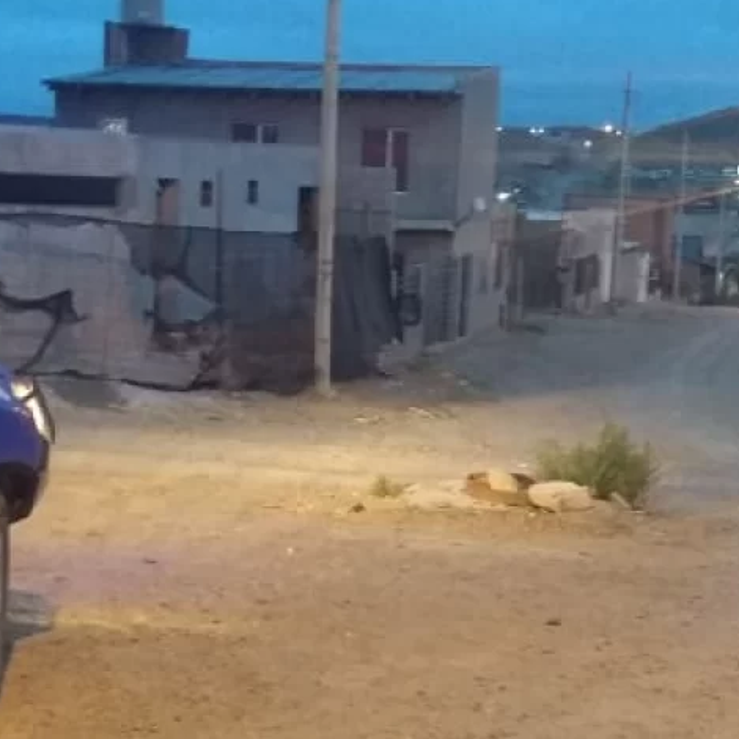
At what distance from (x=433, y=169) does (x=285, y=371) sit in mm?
19078

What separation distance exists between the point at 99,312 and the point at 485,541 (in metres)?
10.7

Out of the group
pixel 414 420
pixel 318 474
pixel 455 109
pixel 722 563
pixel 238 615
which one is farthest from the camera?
pixel 455 109

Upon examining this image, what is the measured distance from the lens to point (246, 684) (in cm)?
815

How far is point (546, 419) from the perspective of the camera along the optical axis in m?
24.2

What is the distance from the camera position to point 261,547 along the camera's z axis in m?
12.3

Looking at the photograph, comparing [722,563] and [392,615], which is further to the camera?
[722,563]

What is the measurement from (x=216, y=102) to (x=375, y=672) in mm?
38020

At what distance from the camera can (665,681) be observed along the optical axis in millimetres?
8641

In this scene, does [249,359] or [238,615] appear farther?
[249,359]

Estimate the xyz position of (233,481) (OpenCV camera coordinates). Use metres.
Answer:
(-1.09, 0.90, 16.02)

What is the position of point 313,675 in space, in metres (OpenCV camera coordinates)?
(-0.23, 1.28, 8.42)

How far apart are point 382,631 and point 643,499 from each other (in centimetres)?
572

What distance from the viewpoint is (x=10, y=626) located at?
29.9ft

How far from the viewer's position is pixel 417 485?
1576cm

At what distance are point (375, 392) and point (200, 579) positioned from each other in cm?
1471

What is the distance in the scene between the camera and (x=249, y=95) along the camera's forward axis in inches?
1777

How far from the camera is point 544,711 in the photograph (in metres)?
7.92

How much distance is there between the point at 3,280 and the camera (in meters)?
22.5

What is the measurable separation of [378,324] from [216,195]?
289 inches

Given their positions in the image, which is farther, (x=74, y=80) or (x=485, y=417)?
(x=74, y=80)

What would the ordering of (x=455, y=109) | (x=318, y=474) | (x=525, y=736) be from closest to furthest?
(x=525, y=736), (x=318, y=474), (x=455, y=109)

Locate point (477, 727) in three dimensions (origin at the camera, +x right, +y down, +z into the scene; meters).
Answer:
(0.41, 1.35, 7.59)
